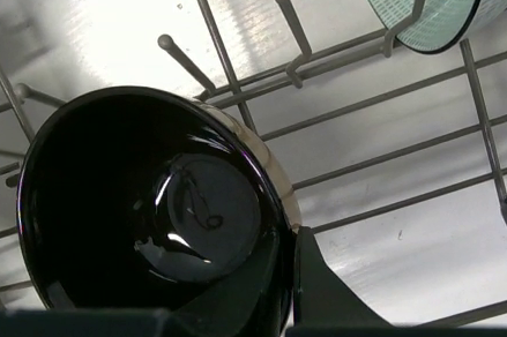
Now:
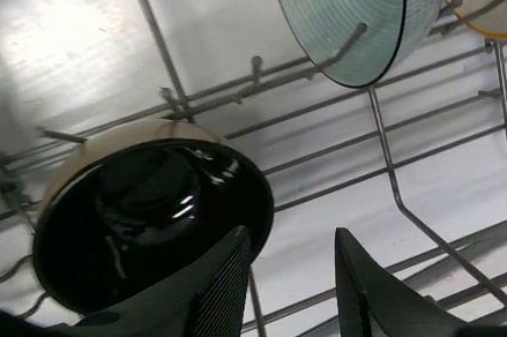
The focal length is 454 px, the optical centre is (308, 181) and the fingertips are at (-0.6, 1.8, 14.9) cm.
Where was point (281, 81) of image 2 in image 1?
[350, 58]
